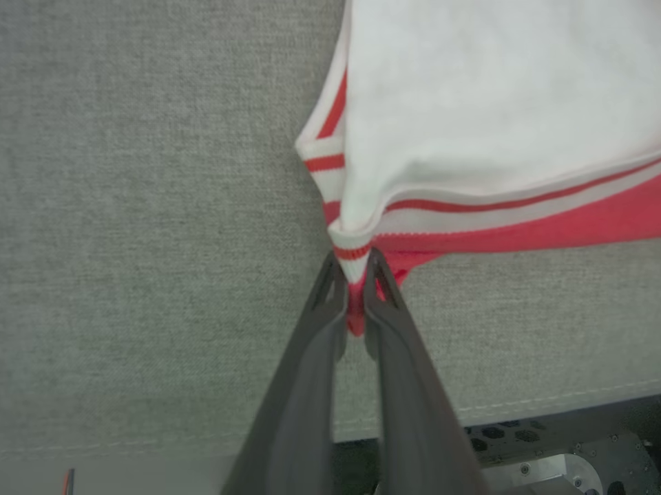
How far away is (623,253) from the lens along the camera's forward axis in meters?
0.116

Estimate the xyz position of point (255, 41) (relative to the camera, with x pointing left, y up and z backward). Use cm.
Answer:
(2.3, 6.3, -10.0)

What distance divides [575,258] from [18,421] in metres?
0.196

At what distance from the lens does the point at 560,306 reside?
0.116m

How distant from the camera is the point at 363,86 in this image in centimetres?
9.9

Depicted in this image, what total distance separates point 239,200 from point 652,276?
0.150 m

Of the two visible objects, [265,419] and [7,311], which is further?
[7,311]

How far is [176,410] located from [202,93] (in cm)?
10.2

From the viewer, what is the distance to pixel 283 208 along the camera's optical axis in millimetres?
106

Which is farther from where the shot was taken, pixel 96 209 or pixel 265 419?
pixel 96 209

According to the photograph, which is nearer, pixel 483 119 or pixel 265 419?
pixel 265 419

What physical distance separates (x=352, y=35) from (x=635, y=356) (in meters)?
0.154

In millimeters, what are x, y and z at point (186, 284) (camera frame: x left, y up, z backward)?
(45, -11, -106)

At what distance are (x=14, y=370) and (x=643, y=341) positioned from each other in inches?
8.62

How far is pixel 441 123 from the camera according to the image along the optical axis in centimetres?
10.1

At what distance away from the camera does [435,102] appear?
10.0 centimetres

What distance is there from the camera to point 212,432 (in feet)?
0.381

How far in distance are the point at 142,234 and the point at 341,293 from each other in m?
0.065

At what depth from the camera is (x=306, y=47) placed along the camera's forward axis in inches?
3.99

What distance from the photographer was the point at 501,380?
0.119m

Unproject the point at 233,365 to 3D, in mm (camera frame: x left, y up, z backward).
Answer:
(31, -38, -111)
